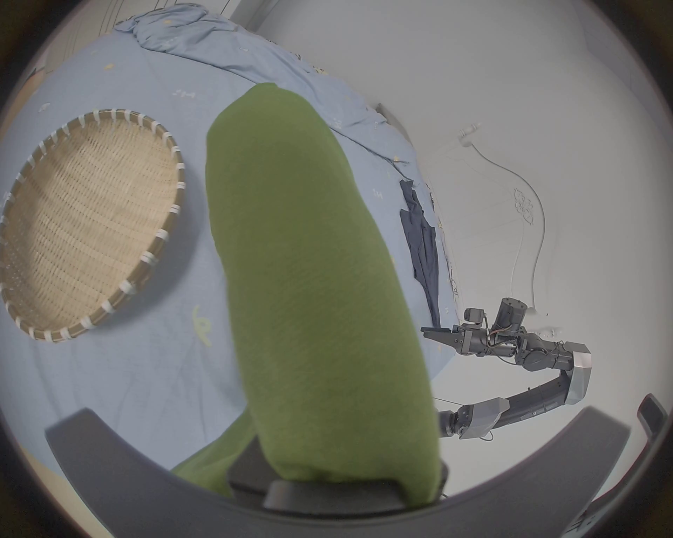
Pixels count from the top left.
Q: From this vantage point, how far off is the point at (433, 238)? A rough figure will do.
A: 87 centimetres
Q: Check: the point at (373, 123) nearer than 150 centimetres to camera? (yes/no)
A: Yes
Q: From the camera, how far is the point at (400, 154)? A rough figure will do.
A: 79 centimetres
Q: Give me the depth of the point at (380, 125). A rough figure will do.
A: 69 centimetres
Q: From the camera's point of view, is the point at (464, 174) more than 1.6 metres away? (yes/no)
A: No
